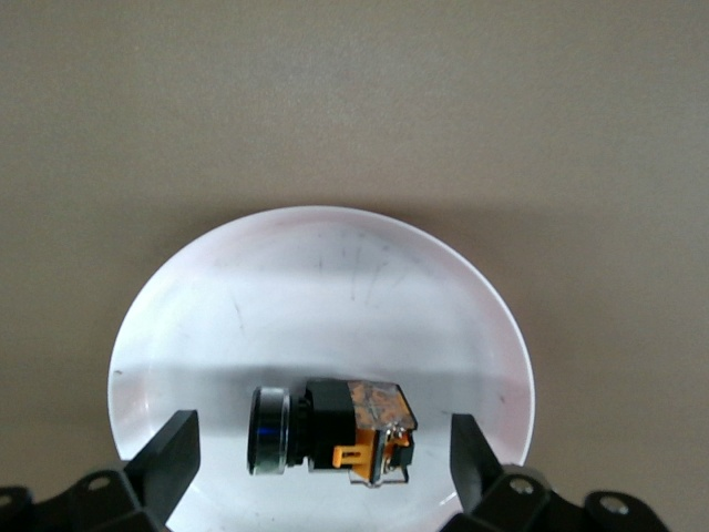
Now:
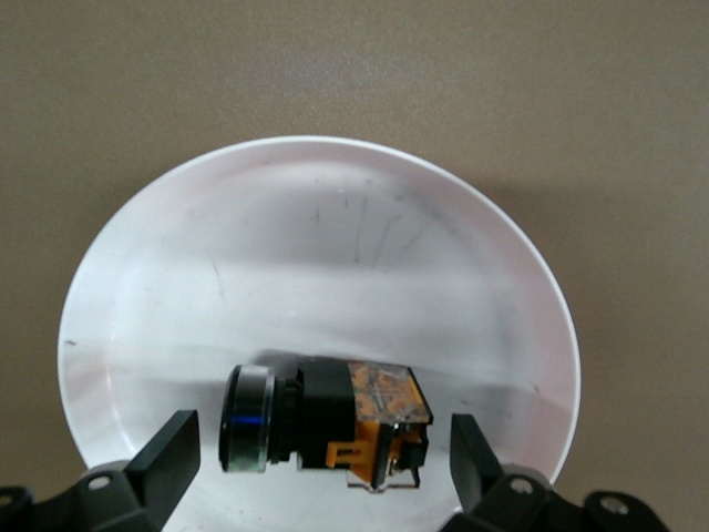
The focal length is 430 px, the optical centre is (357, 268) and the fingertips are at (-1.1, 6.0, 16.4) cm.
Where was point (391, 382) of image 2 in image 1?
[383, 397]
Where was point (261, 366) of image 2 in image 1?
[278, 387]
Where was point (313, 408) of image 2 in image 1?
[321, 419]
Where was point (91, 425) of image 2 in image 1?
[132, 440]
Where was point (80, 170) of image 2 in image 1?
[124, 228]
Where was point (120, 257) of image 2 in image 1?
[159, 301]
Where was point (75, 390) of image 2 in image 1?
[121, 411]
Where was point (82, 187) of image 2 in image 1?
[125, 242]
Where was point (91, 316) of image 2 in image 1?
[134, 350]
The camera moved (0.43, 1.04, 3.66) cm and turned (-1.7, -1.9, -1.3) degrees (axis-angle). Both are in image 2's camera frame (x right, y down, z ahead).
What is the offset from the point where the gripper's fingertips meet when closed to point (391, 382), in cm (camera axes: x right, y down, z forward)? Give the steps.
Match in image 1: (383, 397)
Lens distortion: small
Corrected for the turn = (383, 397) rotated by (1.7, 1.9, 1.3) degrees = (394, 384)
Parallax in x = 394 - 391 = 3 px, too small to triangulate
Estimated depth ≈ 15.4 cm
Right of the camera = (x - centre x) · depth / focal length = (391 - 357) · 15.4 / 430 = 1.2 cm
Down from the camera = (y - centre y) · depth / focal length = (382 - 268) · 15.4 / 430 = 4.1 cm
From the fingertips = (right, down, depth) - fingertips = (1.2, 4.1, 15.4) - (-1.1, 6.0, 16.4) = (2.3, -1.9, -1.0) cm
Between the fingers? no
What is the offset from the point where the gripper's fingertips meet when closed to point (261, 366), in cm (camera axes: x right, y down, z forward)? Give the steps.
Match in image 1: (278, 387)
Lens distortion: small
Corrected for the turn = (278, 387) rotated by (1.7, 1.9, 1.3) degrees = (291, 371)
Parallax in x = 291 - 261 = 30 px
Pixels from centre = 291 - 357 = -66 px
Depth = (focal length · move right - pixels from centre · move ahead) / parallax = (430 · 0.43 - (-66) · 3.66) / 30 = (184.9 - (-241.56)) / 30 = 426.46 / 30 = 14.2 cm
Right of the camera = (x - centre x) · depth / focal length = (261 - 357) · 14.2 / 430 = -3.2 cm
Down from the camera = (y - centre y) · depth / focal length = (366 - 268) · 14.2 / 430 = 3.2 cm
From the fingertips = (right, down, depth) - fingertips = (-3.2, 3.2, 14.2) - (-1.1, 6.0, 16.4) = (-2.1, -2.8, -2.2) cm
Between the fingers? no
